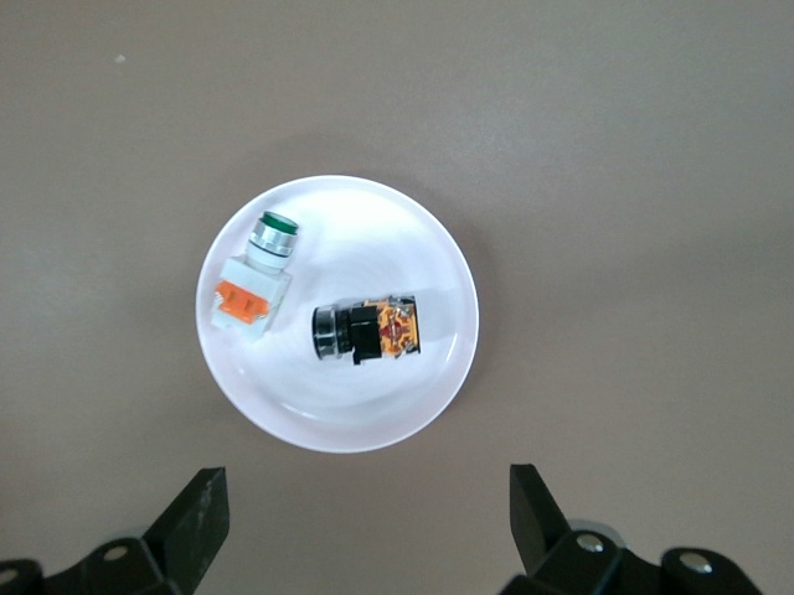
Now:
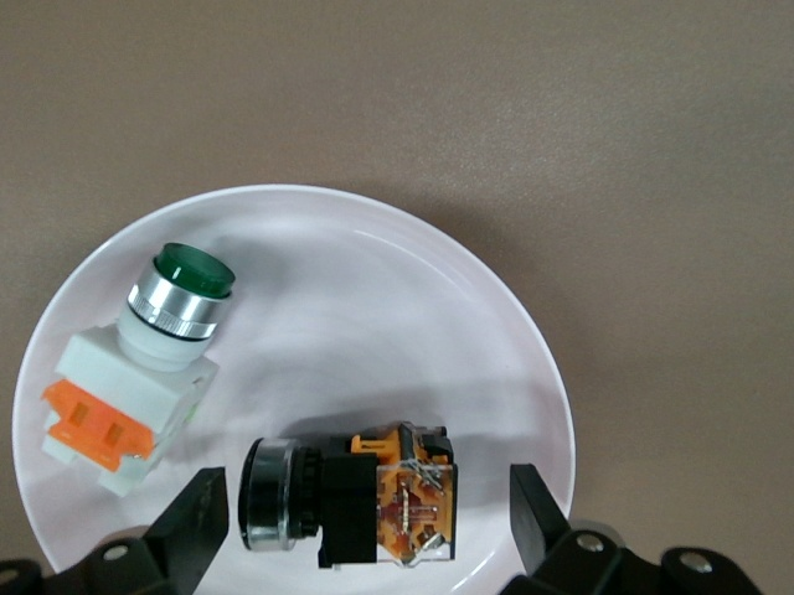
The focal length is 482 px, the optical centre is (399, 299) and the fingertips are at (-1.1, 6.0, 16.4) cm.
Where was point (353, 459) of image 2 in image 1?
[365, 308]
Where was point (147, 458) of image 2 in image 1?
[265, 316]
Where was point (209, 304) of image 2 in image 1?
[288, 237]
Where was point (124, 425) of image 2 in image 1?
[254, 300]
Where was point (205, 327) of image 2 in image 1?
[287, 250]
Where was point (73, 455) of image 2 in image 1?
[230, 319]
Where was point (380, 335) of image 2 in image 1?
[375, 250]
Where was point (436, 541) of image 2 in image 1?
[410, 343]
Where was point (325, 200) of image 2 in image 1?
[339, 182]
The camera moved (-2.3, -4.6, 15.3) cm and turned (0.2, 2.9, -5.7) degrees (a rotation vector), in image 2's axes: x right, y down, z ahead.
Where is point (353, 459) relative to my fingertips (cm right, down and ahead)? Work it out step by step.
Match in image 1: (365, 308)
Lens distortion: small
Corrected for the turn = (365, 308) rotated by (-0.2, -2.9, 5.7) degrees = (340, 305)
Disparity in y = 305 − 459 = -154 px
Pixels from centre = 305 − 299 = 6 px
Depth = (focal length × move down − pixels from centre × move ahead) / disparity = (482 × (-4.6) − 6 × 15.3) / (-154) = (-2217.2 − 91.8) / (-154) = -2309 / (-154) = 15.0 cm
Right of the camera = (x − centre x) × depth / focal length = (353 − 399) × 15.0 / 482 = -1.4 cm
Down from the camera = (y − centre y) × depth / focal length = (459 − 299) × 15.0 / 482 = 5.0 cm
Offset = (right, down, depth) − fingertips = (-1.4, 5.0, 15.0) − (-1.1, 6.0, 16.4) = (-0.3, -1.0, -1.4) cm
Is that point where the fingertips would close? maybe
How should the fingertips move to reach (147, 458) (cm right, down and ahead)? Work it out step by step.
Match in image 1: (265, 316)
Lens distortion: small
Corrected for the turn = (265, 316) rotated by (-0.2, -2.9, 5.7) degrees = (237, 303)
Disparity in y = 303 − 458 = -155 px
Pixels from centre = 303 − 299 = 4 px
Depth = (focal length × move down − pixels from centre × move ahead) / disparity = (482 × (-4.6) − 4 × 15.3) / (-155) = (-2217.2 − 61.2) / (-155) = -2278.4 / (-155) = 14.7 cm
Right of the camera = (x − centre x) × depth / focal length = (147 − 399) × 14.7 / 482 = -7.7 cm
Down from the camera = (y − centre y) × depth / focal length = (458 − 299) × 14.7 / 482 = 4.8 cm
Offset = (right, down, depth) − fingertips = (-7.7, 4.8, 14.7) − (-1.1, 6.0, 16.4) = (-6.6, -1.2, -1.7) cm
Is that point where the fingertips would close? no
